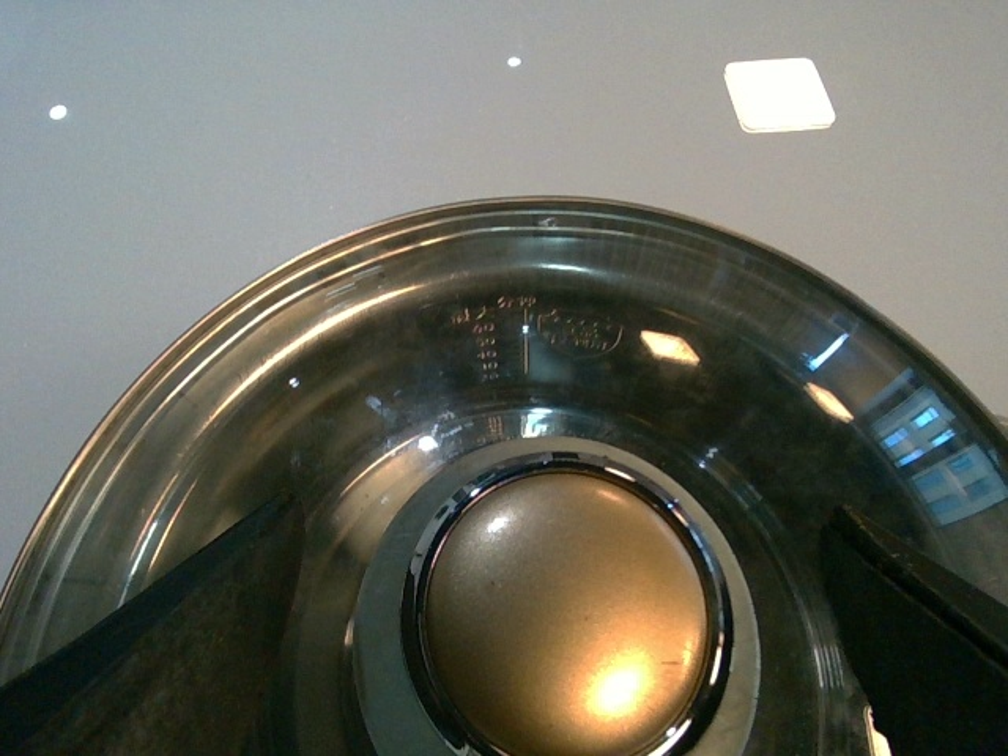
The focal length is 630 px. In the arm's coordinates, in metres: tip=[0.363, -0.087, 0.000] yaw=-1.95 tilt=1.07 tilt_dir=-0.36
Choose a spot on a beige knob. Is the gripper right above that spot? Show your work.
Beige knob: pixel (567, 622)
Going straight down, the gripper lands at: (557, 519)
Offset right in the picture ≈ 0.001 m
Offset up in the picture ≈ -0.018 m
Picture right, in the arm's axes = (cos(yaw), sin(yaw)) = (cos(-1.95), sin(-1.95)) = (-0.370, -0.929)
Picture up, in the arm's axes = (-sin(yaw), cos(yaw)) = (0.929, -0.370)
Move = offset right × picture right + offset up × picture up = 0.001 × (-0.370, -0.929) + (-0.018) × (0.929, -0.370) = (-0.017, 0.006) m
Goal = tip + move = (0.363, -0.087) + (-0.017, 0.006) = (0.346, -0.081) m
Length of the move = √((-0.017)² + 0.006²) = 0.018 m
Lined up (within 0.02 m)? 0.018 < 0.02, so yes
